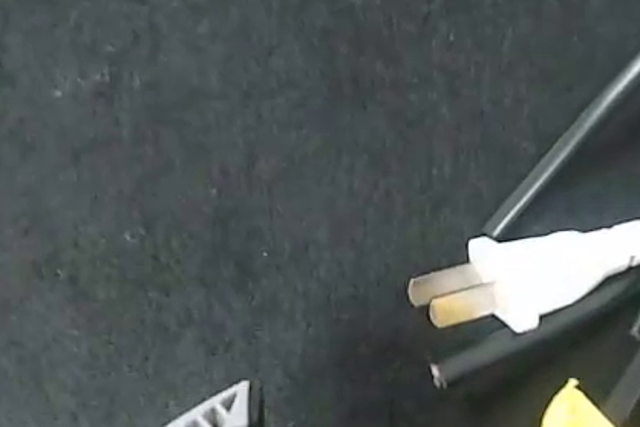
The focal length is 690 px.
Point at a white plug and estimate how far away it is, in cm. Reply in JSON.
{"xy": [519, 280], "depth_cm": 13.2}
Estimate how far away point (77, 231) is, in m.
0.16
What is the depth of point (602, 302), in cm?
14.3
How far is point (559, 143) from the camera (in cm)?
14.7
